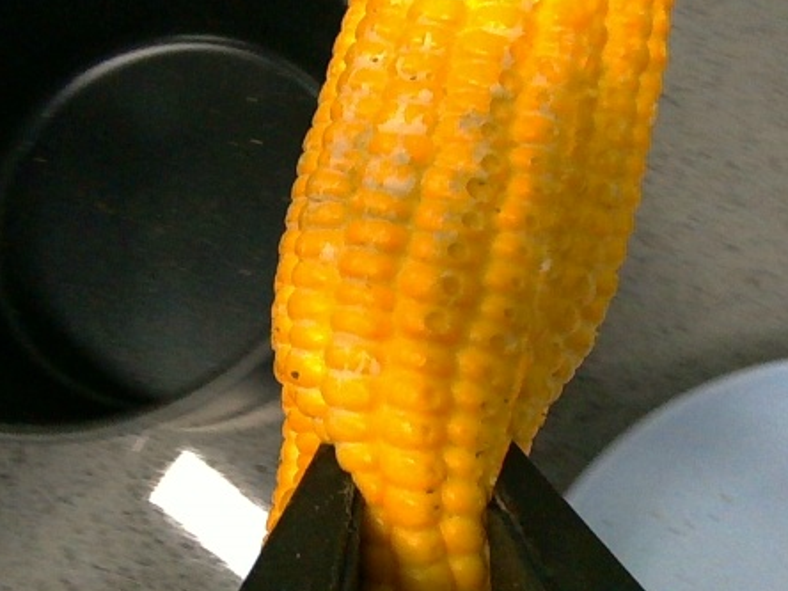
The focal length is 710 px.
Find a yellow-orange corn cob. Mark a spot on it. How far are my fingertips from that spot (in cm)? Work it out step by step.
Where the fingertips would meet: pixel (390, 437), depth ≈ 10.0 cm
Yellow-orange corn cob: pixel (469, 185), depth ≈ 8.1 cm
Ahead = object depth − fingertip depth = 8.1 − 10.0 = -1.9 cm
Right of the fingertips ≈ 0.8 cm
Down from the fingertips ≈ -3.3 cm
Distance = √(ahead² + right² + down²) = √((-1.9)² + 0.8² + (-3.3)²) = 3.9 cm
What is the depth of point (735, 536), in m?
0.215
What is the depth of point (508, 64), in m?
0.082
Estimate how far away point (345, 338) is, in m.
0.083
